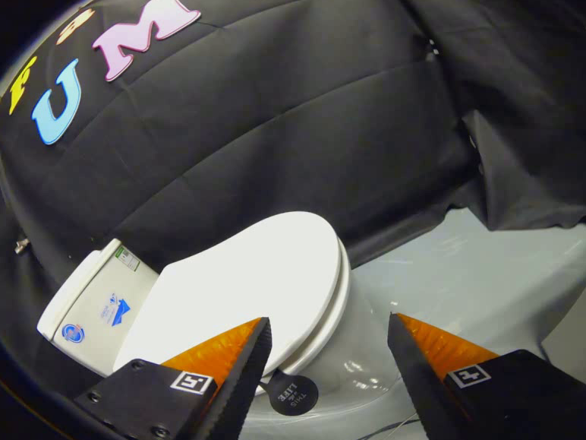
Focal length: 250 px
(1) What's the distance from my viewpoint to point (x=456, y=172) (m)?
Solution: That's 0.580 m.
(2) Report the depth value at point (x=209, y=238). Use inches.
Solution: 26.0 in or so.
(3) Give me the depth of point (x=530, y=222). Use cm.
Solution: Maybe 32.9 cm.
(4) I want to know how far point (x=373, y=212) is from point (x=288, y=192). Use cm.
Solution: The distance is about 23.7 cm.
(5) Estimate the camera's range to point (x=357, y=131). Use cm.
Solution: Looks like 53.9 cm.
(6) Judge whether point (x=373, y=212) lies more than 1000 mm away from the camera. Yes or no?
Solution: no
